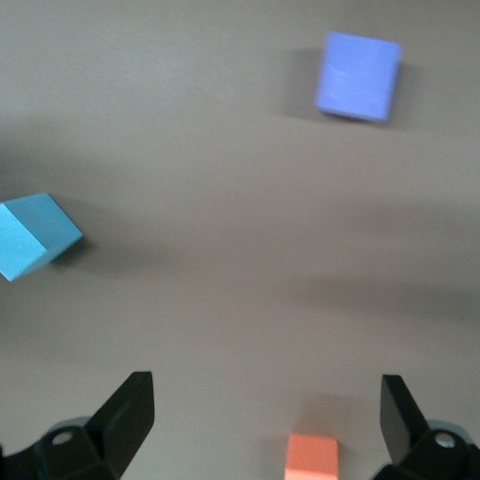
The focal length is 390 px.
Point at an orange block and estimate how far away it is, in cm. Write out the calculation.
Position in the image: (312, 456)
Edge pixels: (286, 456), (339, 456)
Span in the image = 339 − 286 = 53 px
Real span ≈ 6.5 cm
Depth = focal length × real span ÷ span in the image = 390 × 6.5 ÷ 53 = 47.8 cm
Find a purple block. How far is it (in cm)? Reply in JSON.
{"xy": [359, 76], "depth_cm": 32.4}
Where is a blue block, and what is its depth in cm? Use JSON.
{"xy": [26, 233], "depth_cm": 38.1}
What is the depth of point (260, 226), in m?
0.42
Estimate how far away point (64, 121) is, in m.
0.41
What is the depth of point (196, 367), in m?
0.48
